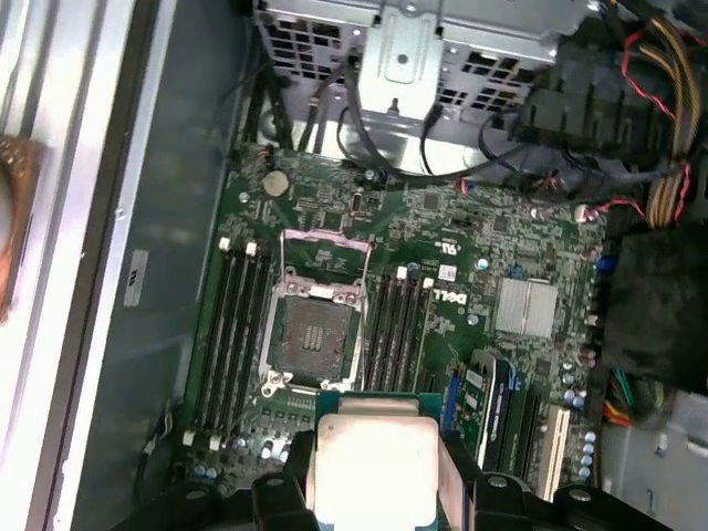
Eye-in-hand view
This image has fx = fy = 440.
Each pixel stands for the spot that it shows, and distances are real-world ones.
range pixel (52, 485) to pixel (153, 425)	11.5 centimeters.
camera range to pixel (52, 485)	19.0 centimeters.
pixel (62, 197) depth estimate	36.7 centimeters.
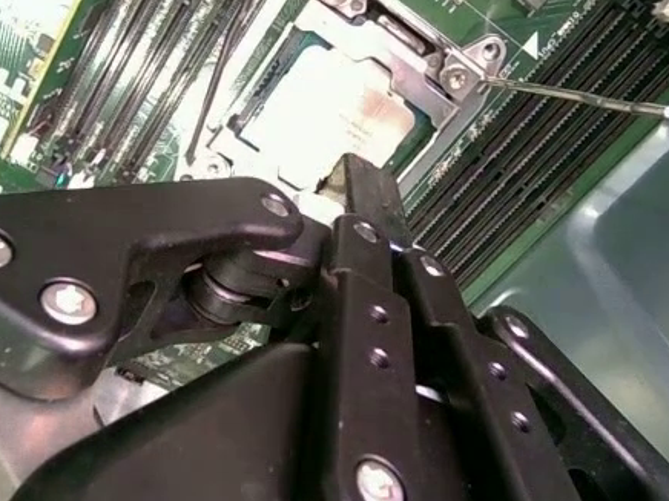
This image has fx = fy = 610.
range pixel (427, 111) to pixel (191, 80)	7.6 centimeters.
camera range to pixel (427, 111)	19.5 centimeters.
pixel (528, 227) depth estimate	22.7 centimeters.
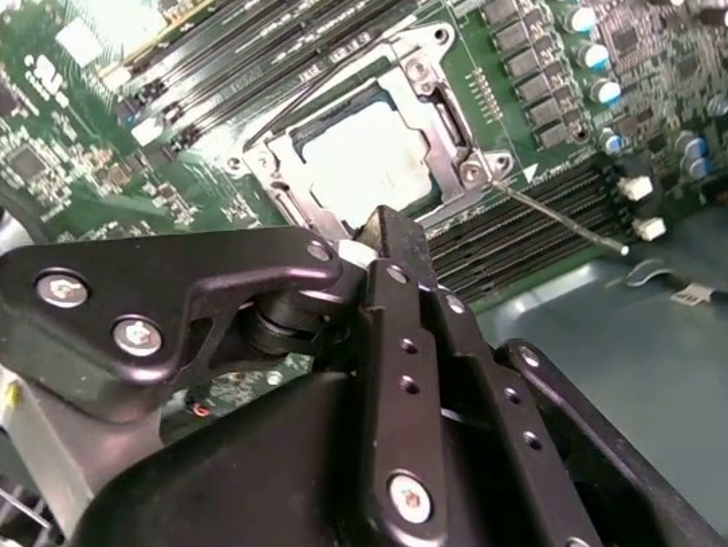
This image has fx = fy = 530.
range pixel (668, 546) to pixel (207, 469)	7.2 centimeters.
camera range to pixel (36, 3)	18.8 centimeters.
pixel (656, 172) depth estimate	22.3 centimeters.
